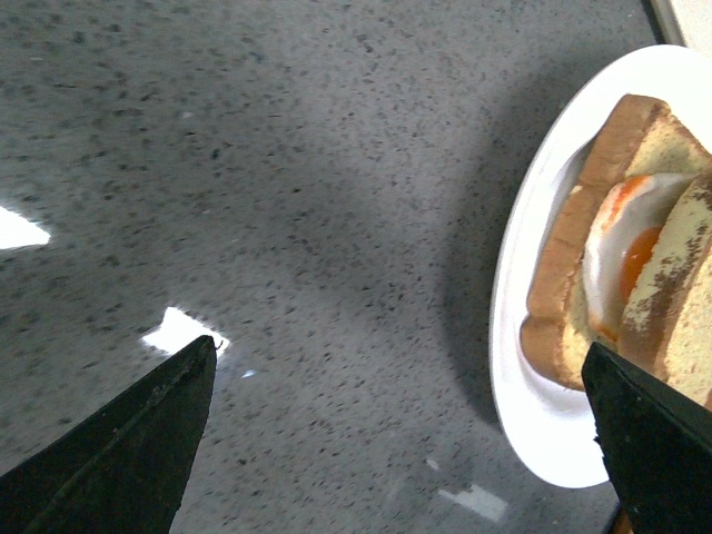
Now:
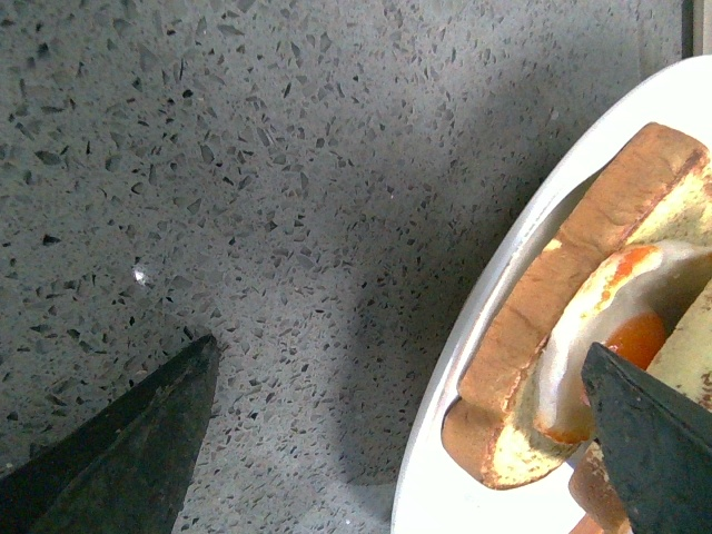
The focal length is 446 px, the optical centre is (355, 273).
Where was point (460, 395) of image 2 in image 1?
[529, 310]
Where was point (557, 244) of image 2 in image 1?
[579, 187]
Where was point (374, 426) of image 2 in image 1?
[469, 333]
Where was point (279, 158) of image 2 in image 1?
[394, 145]
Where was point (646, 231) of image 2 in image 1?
[640, 166]
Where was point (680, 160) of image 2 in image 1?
[647, 113]
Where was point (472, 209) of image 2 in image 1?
[513, 172]
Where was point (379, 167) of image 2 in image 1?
[448, 147]
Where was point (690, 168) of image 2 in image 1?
[656, 117]
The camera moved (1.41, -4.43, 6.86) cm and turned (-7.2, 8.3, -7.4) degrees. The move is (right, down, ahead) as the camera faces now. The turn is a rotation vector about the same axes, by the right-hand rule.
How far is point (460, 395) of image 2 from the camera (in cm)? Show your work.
In image 1: (529, 310)
Lens distortion: small
With the camera's turn undone = (529, 310) rotated by (7.2, -8.3, 7.4) degrees = (455, 271)
Disparity in y = 271 − 395 = -124 px
Pixels from centre = 271 − 273 = -2 px
Depth = (focal length × move down − pixels from centre × move ahead) ÷ disparity = (446 × (-4.43) − (-2) × 6.86) ÷ (-124) = (-1975.78 − (-13.72)) ÷ (-124) = -1962.06 ÷ (-124) = 15.8 cm
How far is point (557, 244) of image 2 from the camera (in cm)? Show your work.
In image 1: (579, 187)
Lens distortion: small
With the camera's turn undone = (579, 187) rotated by (7.2, -8.3, 7.4) degrees = (520, 159)
Disparity in y = 159 − 244 = -85 px
Pixels from centre = 159 − 273 = -114 px
Depth = (focal length × move down − pixels from centre × move ahead) ÷ disparity = (446 × (-4.43) − (-114) × 6.86) ÷ (-85) = (-1975.78 − (-782.04)) ÷ (-85) = -1193.74 ÷ (-85) = 14.0 cm
